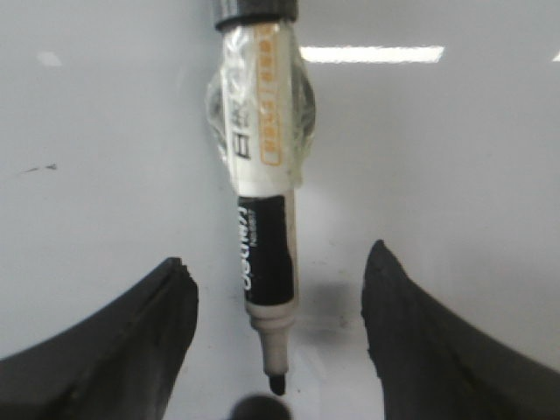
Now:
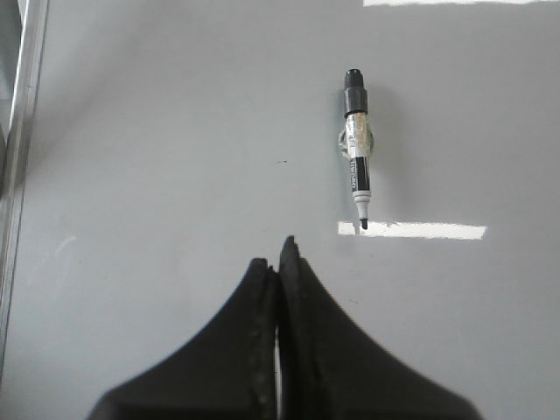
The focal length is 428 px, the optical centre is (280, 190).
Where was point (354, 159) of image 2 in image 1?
[250, 205]
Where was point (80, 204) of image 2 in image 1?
out of view
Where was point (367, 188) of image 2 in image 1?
[285, 296]
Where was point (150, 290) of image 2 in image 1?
out of view
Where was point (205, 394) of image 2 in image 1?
on the gripper
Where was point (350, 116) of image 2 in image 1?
[233, 39]
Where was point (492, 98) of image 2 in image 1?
out of view
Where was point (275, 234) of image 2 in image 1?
hidden
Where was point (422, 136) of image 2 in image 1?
[459, 86]
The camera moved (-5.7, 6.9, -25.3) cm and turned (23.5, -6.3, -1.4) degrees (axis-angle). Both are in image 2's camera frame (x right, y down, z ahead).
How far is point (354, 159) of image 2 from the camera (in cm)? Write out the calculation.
Same point in image 1: (250, 205)
Lens distortion: small
Corrected for the turn = (250, 205) rotated by (-23.5, 6.3, 1.4) degrees = (294, 394)
Parallax in y = 394 - 159 = 235 px
Pixels from centre = 394 - 190 = 204 px
Depth = (focal length * move down - pixels from centre * move ahead) / parallax = (428 * 6.9 - 204 * (-25.3)) / 235 = (2953.2 - (-5161.2)) / 235 = 8114.4 / 235 = 34.5 cm
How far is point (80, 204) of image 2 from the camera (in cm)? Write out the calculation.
Same point in image 1: out of view, so can't triangulate
Depth by eye ≈ 37.7 cm
